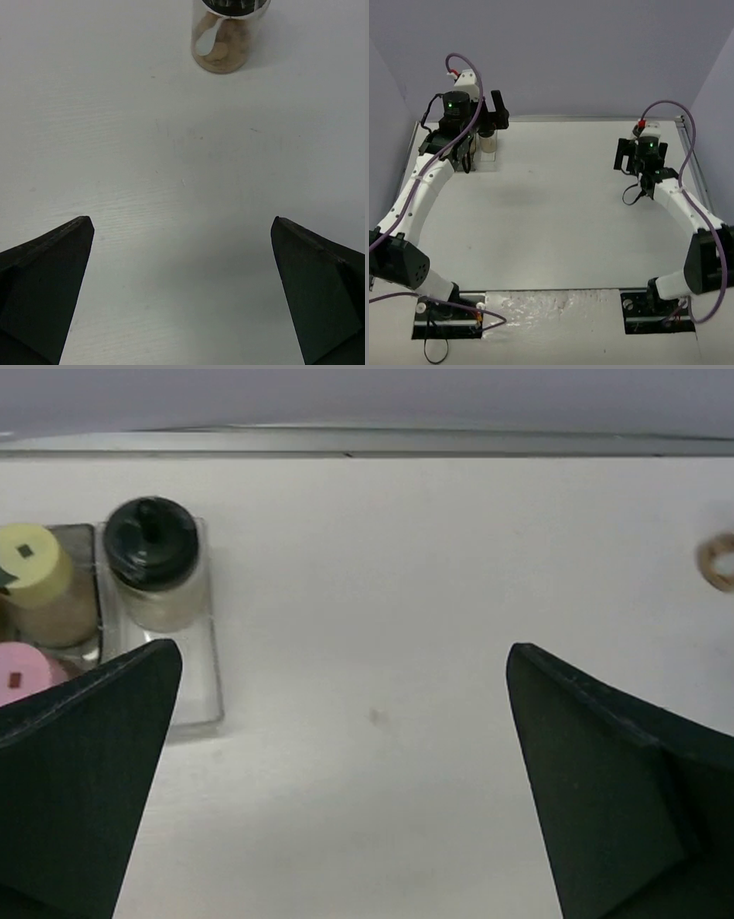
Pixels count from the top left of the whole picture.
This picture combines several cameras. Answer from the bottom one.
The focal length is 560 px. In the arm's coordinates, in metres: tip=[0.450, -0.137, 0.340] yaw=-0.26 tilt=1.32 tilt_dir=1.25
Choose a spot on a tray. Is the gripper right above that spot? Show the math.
Tray: at (207, 696)
Spot straight below the gripper: (257, 775)
Error right in the image ≈ -0.046 m
Error up in the image ≈ 0.059 m
Image right, in the arm's axes = (cos(yaw), sin(yaw)) = (cos(-0.26), sin(-0.26)) = (0.966, -0.257)
Image up, in the arm's axes = (-sin(yaw), cos(yaw)) = (0.257, 0.966)
Move = error right * image right + error up * image up = -0.046 * (0.966, -0.257) + 0.059 * (0.257, 0.966) = (-0.029, 0.069) m
Target = tip + move = (0.450, -0.137) + (-0.029, 0.069) = (0.421, -0.068) m
Length of the move = sqrt((-0.029)^2 + 0.069^2) = 0.075 m
Lined up (within 0.02 m)? 0.075 >= 0.02, so no
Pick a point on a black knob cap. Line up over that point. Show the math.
Black knob cap: at (150, 549)
Spot straight below the gripper: (257, 775)
Error right in the image ≈ -0.088 m
Error up in the image ≈ 0.127 m
Image right, in the arm's axes = (cos(yaw), sin(yaw)) = (cos(-0.26), sin(-0.26)) = (0.966, -0.257)
Image up, in the arm's axes = (-sin(yaw), cos(yaw)) = (0.257, 0.966)
Move = error right * image right + error up * image up = -0.088 * (0.966, -0.257) + 0.127 * (0.257, 0.966) = (-0.052, 0.145) m
Target = tip + move = (0.450, -0.137) + (-0.052, 0.145) = (0.398, 0.008) m
Length of the move = sqrt((-0.052)^2 + 0.145^2) = 0.154 m
Lined up before the move (within 0.02 m)? 0.154 >= 0.02, so no
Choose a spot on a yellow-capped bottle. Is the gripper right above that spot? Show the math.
Yellow-capped bottle: at (27, 560)
Spot straight below the gripper: (257, 775)
Error right in the image ≈ -0.161 m
Error up in the image ≈ 0.112 m
Image right, in the arm's axes = (cos(yaw), sin(yaw)) = (cos(-0.26), sin(-0.26)) = (0.966, -0.257)
Image up, in the arm's axes = (-sin(yaw), cos(yaw)) = (0.257, 0.966)
Move = error right * image right + error up * image up = -0.161 * (0.966, -0.257) + 0.112 * (0.257, 0.966) = (-0.127, 0.150) m
Target = tip + move = (0.450, -0.137) + (-0.127, 0.150) = (0.323, 0.013) m
Length of the move = sqrt((-0.127)^2 + 0.150^2) = 0.197 m
Lined up (within 0.02 m)? 0.197 >= 0.02, so no
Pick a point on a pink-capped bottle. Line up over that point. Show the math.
Pink-capped bottle: at (10, 673)
Spot straight below the gripper: (257, 775)
Error right in the image ≈ -0.154 m
Error up in the image ≈ 0.040 m
Image right, in the arm's axes = (cos(yaw), sin(yaw)) = (cos(-0.26), sin(-0.26)) = (0.966, -0.257)
Image up, in the arm's axes = (-sin(yaw), cos(yaw)) = (0.257, 0.966)
Move = error right * image right + error up * image up = -0.154 * (0.966, -0.257) + 0.040 * (0.257, 0.966) = (-0.138, 0.078) m
Target = tip + move = (0.450, -0.137) + (-0.138, 0.078) = (0.312, -0.059) m
Length of the move = sqrt((-0.138)^2 + 0.078^2) = 0.159 m
Lined up before the move (within 0.02 m)? 0.159 >= 0.02, so no
